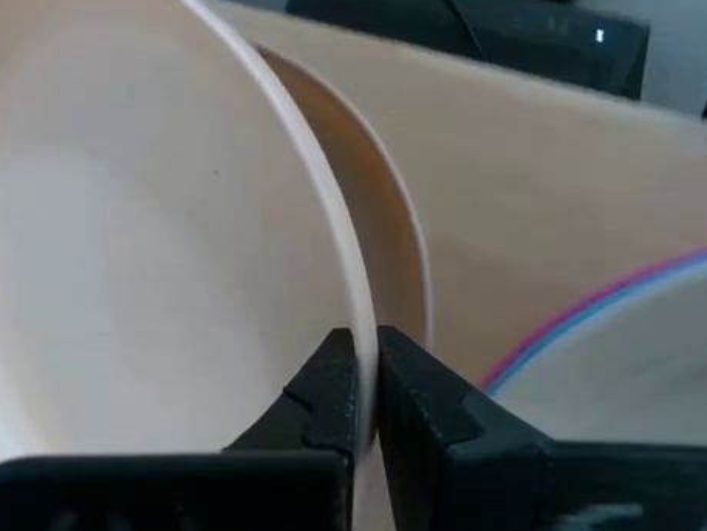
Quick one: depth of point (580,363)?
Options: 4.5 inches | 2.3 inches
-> 4.5 inches
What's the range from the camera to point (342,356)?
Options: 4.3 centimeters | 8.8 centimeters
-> 8.8 centimeters
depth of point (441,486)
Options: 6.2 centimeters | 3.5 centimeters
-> 6.2 centimeters
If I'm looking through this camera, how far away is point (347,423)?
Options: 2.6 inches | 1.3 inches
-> 2.6 inches
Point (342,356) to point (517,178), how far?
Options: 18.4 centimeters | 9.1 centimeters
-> 9.1 centimeters
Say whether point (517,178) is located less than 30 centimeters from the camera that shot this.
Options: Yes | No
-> Yes
